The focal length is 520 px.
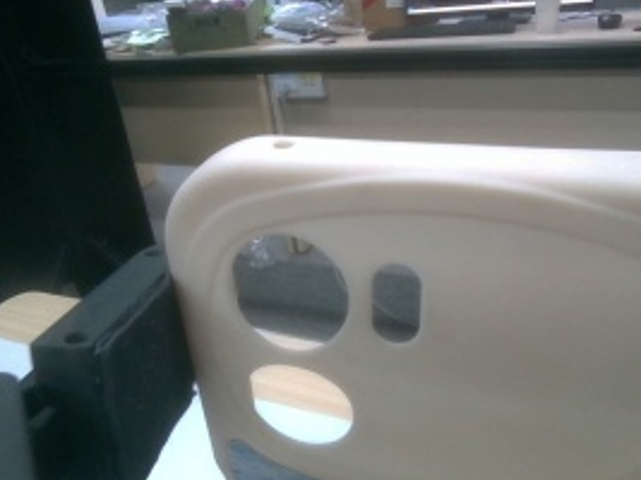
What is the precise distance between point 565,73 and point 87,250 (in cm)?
140.8

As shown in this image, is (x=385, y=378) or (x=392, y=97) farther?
(x=392, y=97)

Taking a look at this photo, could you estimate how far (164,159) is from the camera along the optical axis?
2.047 metres

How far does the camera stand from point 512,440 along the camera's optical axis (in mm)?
76

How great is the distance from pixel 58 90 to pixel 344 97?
77.0 centimetres

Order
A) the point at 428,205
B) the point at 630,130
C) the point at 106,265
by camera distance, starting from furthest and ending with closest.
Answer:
the point at 106,265, the point at 630,130, the point at 428,205

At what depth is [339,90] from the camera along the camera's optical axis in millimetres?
1602

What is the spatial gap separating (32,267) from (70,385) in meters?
1.680

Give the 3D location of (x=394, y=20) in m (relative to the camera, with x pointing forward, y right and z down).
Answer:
(1.730, 0.254, -0.745)

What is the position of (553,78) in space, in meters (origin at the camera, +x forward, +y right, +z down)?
(1.312, 0.616, -0.430)

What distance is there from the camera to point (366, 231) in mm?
70

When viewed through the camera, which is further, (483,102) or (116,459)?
(483,102)

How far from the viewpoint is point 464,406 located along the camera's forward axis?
76 millimetres

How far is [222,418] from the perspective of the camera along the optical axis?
3.53 inches

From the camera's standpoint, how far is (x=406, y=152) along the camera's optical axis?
69 millimetres

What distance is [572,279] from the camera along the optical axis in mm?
65
